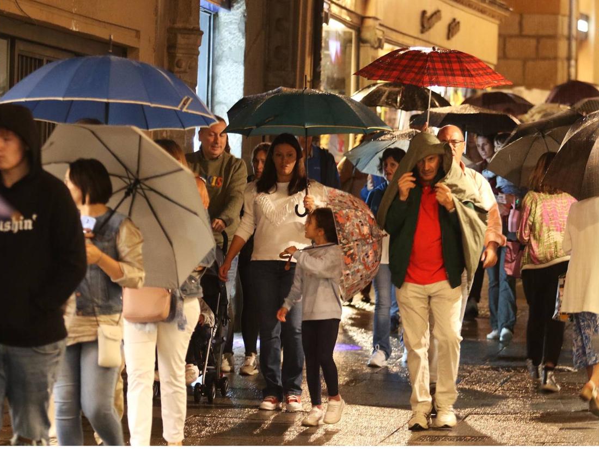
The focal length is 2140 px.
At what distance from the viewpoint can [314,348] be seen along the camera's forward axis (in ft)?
49.5

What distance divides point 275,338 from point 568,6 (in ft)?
149

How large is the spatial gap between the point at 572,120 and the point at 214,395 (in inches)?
251

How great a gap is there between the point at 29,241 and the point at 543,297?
9878 mm

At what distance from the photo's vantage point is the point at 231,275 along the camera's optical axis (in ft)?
61.1

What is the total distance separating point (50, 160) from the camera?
11.7 m

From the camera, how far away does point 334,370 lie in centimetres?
1498

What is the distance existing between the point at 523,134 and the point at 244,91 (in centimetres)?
493

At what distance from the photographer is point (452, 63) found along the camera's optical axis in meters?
18.3

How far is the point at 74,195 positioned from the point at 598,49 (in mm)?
55326

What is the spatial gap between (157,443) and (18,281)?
427 centimetres

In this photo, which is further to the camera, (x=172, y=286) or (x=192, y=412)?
(x=192, y=412)

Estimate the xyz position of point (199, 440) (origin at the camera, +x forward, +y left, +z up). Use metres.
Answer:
(14.20, 0.66, -1.43)

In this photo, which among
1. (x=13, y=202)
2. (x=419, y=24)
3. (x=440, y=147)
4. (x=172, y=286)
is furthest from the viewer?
(x=419, y=24)

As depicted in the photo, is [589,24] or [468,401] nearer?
[468,401]

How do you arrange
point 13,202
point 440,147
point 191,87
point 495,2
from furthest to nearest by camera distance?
point 495,2, point 191,87, point 440,147, point 13,202

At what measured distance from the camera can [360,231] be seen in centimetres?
1520

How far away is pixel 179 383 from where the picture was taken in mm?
12748

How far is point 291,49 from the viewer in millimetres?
26962

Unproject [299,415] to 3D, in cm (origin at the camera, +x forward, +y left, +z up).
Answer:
(1582, 0, -141)

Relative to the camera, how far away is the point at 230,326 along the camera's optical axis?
18.5 metres

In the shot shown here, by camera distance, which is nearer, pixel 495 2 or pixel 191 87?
pixel 191 87

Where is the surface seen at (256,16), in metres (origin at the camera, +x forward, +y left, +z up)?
(26.48, 0.53, 2.58)
